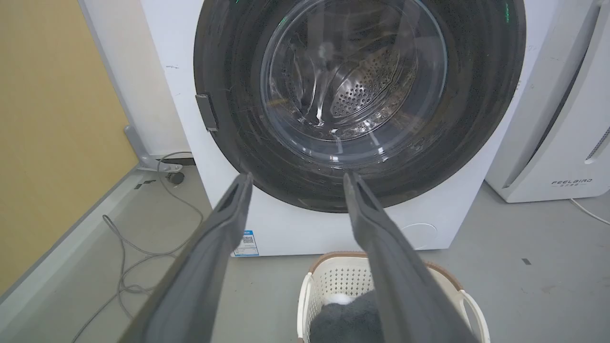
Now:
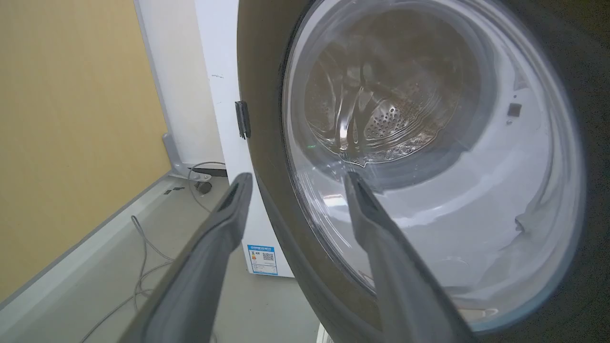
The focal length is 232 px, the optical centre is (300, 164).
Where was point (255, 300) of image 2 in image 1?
[240, 281]
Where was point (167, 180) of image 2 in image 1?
[136, 174]
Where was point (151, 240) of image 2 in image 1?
[128, 237]
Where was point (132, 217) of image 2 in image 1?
[104, 216]
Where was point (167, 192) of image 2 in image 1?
[137, 187]
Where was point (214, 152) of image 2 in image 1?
[181, 141]
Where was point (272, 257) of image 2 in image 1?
[252, 239]
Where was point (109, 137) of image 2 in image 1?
[65, 136]
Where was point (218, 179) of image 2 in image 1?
[190, 168]
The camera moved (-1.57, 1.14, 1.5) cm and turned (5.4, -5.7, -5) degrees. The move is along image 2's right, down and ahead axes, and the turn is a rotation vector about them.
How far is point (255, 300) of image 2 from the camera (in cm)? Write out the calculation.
Same point in image 1: (240, 281)
Lens distortion: small
Corrected for the turn = (240, 281) rotated by (-5.4, 5.7, 5) degrees = (250, 302)
Disparity in x = 250 - 255 = -5 px, too small to triangulate
Estimated depth: about 58.6 cm
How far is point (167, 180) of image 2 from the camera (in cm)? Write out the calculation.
Same point in image 1: (136, 174)
Lens distortion: small
Corrected for the turn = (136, 174) rotated by (-5.4, 5.7, 5) degrees = (167, 182)
Disparity in y = 182 - 180 = 2 px, too small to triangulate
Estimated depth: about 108.0 cm
